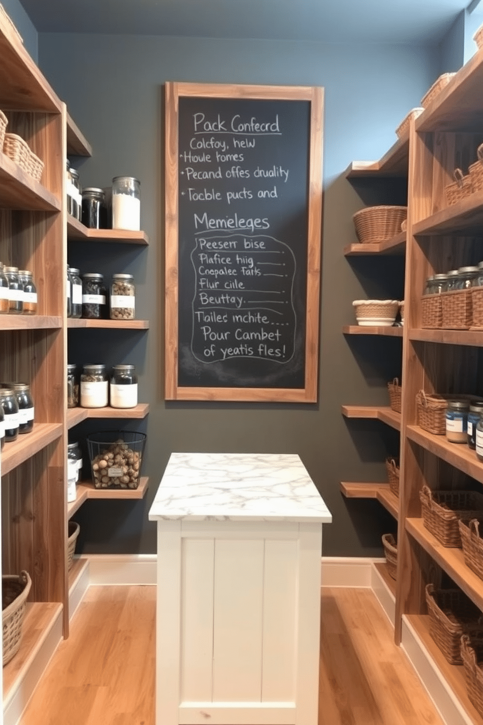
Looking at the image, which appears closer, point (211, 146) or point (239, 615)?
point (239, 615)

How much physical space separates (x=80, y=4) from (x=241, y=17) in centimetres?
68

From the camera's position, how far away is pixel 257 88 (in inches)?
101

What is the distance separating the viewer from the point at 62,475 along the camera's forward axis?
84.5 inches

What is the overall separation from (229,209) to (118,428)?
117 centimetres

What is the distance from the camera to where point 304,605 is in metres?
1.58

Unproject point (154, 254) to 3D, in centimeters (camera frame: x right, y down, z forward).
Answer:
(-41, -51, 265)

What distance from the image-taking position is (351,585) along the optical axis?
8.99 ft

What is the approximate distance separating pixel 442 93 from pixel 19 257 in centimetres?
158

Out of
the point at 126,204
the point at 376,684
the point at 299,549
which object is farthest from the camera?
the point at 126,204

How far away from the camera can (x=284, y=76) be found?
260 centimetres

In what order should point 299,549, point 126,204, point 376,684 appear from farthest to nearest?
point 126,204
point 376,684
point 299,549

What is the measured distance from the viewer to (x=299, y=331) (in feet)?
8.79

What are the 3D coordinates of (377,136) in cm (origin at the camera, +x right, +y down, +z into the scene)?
(64, -107, 264)

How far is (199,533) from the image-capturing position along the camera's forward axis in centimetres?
158

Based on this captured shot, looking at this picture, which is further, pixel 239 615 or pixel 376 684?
pixel 376 684

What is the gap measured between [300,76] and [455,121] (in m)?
0.95

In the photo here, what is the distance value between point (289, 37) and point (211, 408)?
1757mm

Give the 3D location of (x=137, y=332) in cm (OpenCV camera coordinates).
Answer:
(-50, -15, 267)

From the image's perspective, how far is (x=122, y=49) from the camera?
257 cm

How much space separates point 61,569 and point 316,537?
1119 millimetres

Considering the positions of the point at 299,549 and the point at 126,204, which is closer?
the point at 299,549

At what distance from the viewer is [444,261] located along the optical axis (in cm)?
211
